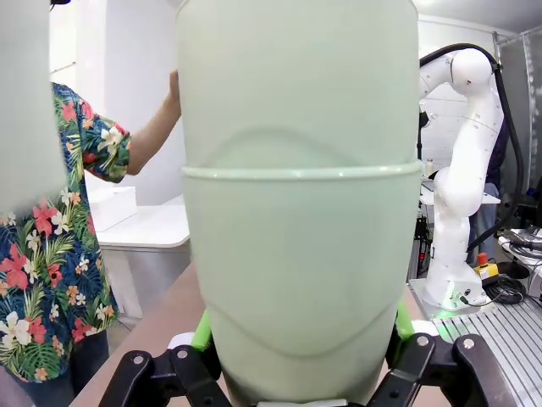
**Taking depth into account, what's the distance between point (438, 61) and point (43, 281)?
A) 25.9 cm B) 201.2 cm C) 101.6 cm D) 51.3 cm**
C) 101.6 cm

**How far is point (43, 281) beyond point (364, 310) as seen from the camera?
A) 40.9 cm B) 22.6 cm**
A) 40.9 cm

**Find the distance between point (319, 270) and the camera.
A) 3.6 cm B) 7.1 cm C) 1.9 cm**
B) 7.1 cm

